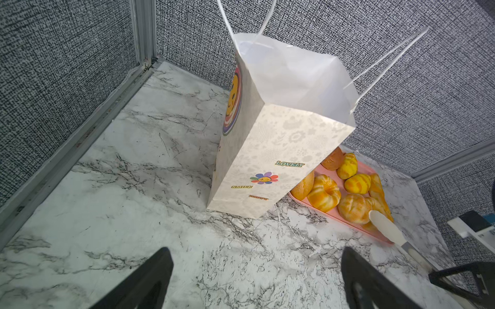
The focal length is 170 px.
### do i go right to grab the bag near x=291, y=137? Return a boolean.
true

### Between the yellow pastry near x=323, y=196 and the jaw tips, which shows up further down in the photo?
the jaw tips

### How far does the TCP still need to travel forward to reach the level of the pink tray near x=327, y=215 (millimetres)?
287

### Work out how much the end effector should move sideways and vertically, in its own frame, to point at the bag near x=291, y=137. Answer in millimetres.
42 to the right, then 24 up

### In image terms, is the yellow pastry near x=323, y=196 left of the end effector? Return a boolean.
false

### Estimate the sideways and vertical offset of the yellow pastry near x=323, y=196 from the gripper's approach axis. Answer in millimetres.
182 to the right, then 192 down

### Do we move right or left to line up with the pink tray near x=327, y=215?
right

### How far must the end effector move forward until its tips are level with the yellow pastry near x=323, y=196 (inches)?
11.4

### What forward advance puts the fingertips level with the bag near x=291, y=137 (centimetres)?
11.2

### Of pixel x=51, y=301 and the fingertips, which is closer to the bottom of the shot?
pixel x=51, y=301

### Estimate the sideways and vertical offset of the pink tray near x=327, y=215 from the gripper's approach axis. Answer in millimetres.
200 to the right, then 247 down

